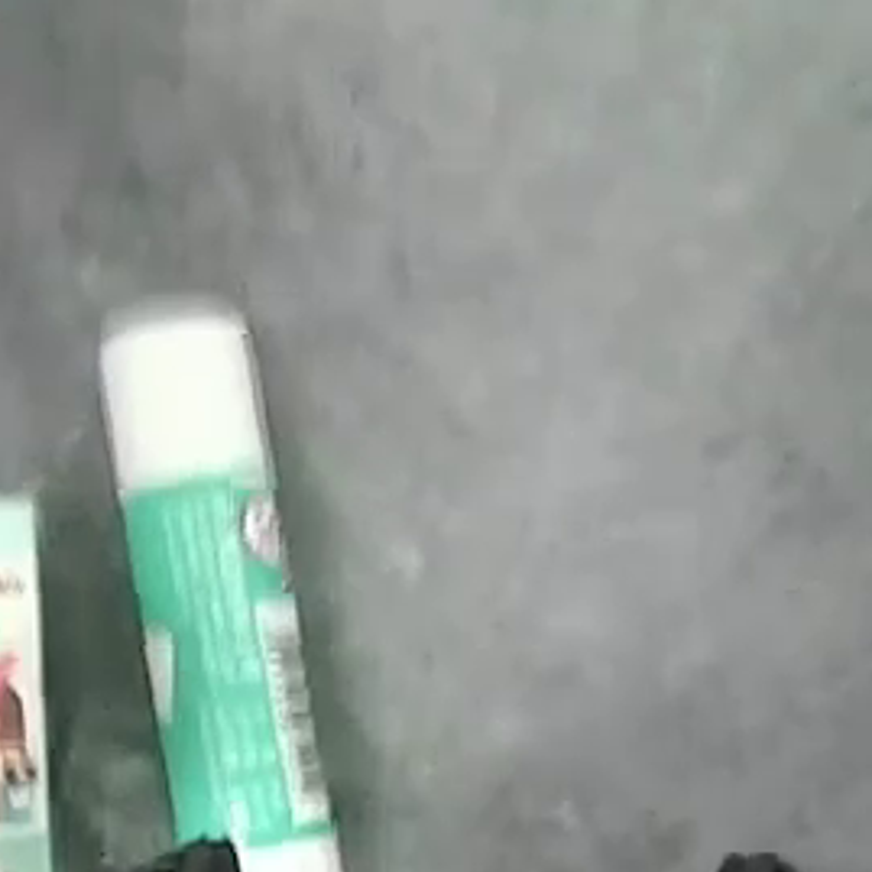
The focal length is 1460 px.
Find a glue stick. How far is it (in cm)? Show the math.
Location: (179, 367)
Edge pixels: (146, 640), (296, 614)
Size in the image = √((296 − 146)² + (640 − 614)²) = 152 px
Physical size ≈ 2.0 cm
Distance = focal length × physical size ÷ size in the image = 1460 × 2.0 ÷ 152 = 19.2 cm
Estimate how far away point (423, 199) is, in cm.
21.8
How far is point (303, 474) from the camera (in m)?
0.21
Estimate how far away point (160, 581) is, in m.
0.19
